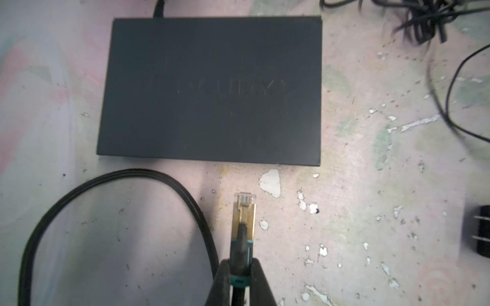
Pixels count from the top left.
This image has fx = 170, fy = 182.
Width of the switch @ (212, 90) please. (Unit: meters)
roughly 0.103 meters
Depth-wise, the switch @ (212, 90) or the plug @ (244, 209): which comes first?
the plug
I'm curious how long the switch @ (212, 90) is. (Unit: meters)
roughly 0.159 meters
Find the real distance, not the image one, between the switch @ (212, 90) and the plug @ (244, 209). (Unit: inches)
roughly 3.3 inches
